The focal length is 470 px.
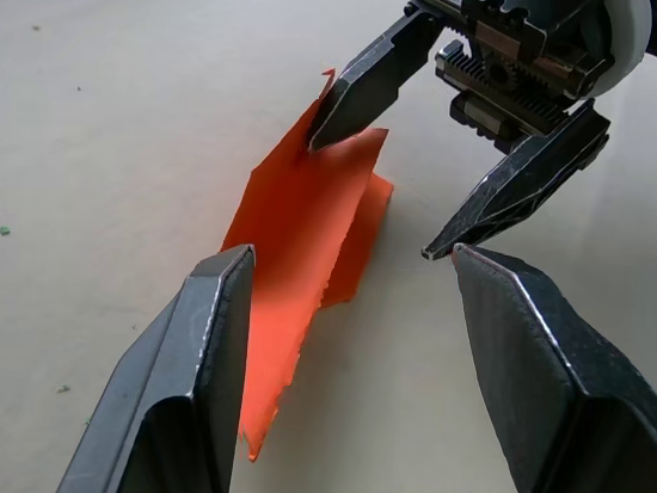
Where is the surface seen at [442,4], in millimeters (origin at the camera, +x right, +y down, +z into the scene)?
(43, -91, 173)

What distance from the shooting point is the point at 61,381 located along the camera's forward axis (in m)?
0.144

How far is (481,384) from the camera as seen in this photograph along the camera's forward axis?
0.089 metres

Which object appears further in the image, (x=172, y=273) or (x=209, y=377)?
(x=172, y=273)

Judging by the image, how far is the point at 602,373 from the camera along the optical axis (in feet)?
0.203

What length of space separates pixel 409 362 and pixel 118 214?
12.7 cm

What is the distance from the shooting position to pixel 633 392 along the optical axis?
0.197 feet

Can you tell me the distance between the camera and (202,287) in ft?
0.244

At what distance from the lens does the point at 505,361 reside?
78 mm

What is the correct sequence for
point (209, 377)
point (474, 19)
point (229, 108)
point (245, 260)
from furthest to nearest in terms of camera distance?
point (229, 108) > point (474, 19) > point (245, 260) > point (209, 377)

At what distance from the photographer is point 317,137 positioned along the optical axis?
181 millimetres

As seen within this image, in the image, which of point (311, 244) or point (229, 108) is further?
point (229, 108)

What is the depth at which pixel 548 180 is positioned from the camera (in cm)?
15.6

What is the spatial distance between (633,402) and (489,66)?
148 mm

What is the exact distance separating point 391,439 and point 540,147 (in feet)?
0.360

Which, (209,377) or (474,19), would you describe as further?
(474,19)

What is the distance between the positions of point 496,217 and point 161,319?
0.117m

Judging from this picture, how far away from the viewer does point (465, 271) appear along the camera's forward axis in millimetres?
97

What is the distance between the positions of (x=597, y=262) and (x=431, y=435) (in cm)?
11.4

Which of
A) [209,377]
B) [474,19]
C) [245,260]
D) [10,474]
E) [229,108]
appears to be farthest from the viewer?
[229,108]

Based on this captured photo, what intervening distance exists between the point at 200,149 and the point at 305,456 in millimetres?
139

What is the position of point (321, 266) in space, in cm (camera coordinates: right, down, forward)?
(-0.2, 0.7, 15.9)

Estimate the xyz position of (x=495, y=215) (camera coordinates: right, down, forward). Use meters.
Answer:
(0.054, -0.010, 0.152)
